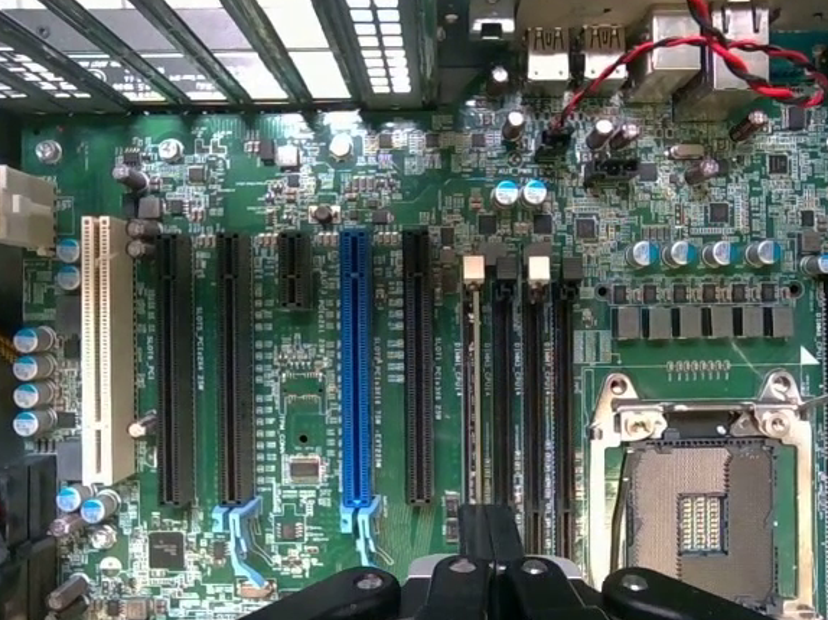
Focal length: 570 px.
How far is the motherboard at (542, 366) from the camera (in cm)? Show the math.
Actual size ≈ 27.0 cm
Endpoints: (26, 380), (827, 359)
Size in the image = √((827 − 26)² + (380 − 359)²) = 801 px
Depth = focal length × actual size / size in the image = 570 × 27.0 / 801 = 19.2 cm
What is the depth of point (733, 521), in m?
0.191
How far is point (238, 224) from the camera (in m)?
0.194
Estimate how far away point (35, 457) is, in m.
0.187
